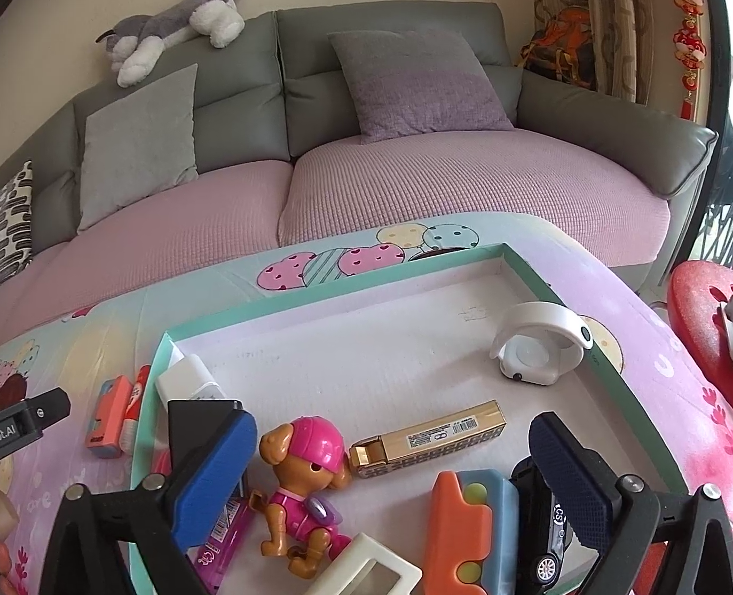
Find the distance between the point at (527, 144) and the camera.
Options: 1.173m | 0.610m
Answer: 0.610m
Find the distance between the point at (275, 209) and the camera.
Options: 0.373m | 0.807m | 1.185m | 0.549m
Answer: 0.549m
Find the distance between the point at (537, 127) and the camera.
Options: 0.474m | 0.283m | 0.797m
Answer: 0.797m
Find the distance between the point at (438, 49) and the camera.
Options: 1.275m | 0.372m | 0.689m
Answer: 0.689m
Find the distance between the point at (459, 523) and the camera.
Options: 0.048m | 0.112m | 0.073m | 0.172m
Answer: 0.112m
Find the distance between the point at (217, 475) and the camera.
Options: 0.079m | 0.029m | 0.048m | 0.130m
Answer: 0.079m
